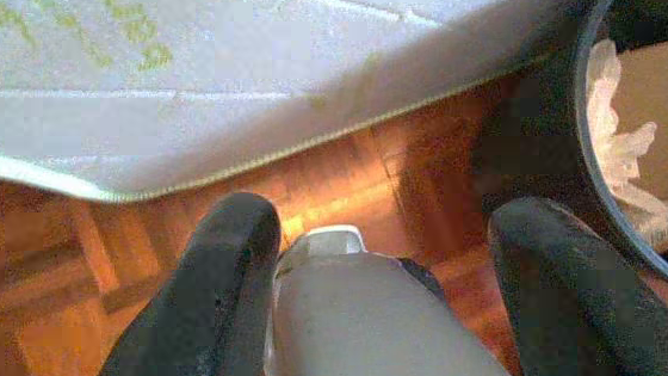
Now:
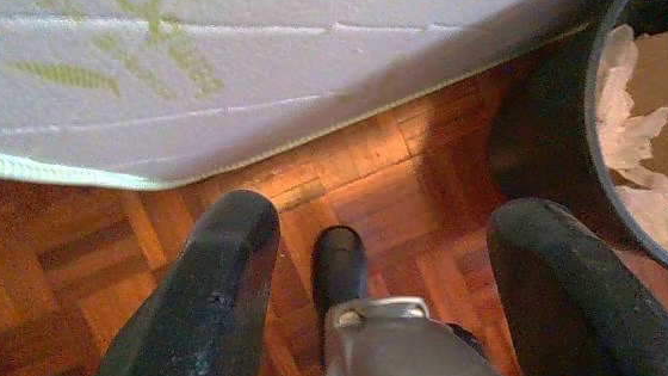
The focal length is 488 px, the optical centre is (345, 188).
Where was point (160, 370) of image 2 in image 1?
on the gripper
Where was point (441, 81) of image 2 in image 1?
[420, 99]
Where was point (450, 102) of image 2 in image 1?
[428, 122]
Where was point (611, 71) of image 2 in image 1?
[596, 84]
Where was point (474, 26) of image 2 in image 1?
[454, 23]
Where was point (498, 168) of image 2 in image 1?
[479, 191]
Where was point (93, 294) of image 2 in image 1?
[33, 323]
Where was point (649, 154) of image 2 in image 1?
[637, 173]
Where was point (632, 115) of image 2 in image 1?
[618, 131]
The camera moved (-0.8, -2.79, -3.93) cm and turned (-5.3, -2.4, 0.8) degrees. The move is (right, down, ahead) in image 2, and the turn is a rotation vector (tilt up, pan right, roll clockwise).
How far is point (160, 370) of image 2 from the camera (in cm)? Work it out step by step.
In image 1: it moves with the camera, so can't triangulate
Depth by eye ~ 5.7 cm
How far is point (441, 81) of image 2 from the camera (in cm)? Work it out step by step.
In image 1: (420, 99)
Lens distortion: small
Without the rotation = (420, 99) rotated by (5.3, 2.4, -0.8) degrees = (441, 49)
Shift in y = 49 - 81 = -32 px
Pixels from centre = 49 - 188 = -139 px
Depth = (focal length * move down - pixels from centre * move ahead) / shift = (488 * (-2.79) - (-139) * (-3.93)) / (-32) = (-1361.52 - 546.27) / (-32) = -1907.79 / (-32) = 59.6 cm
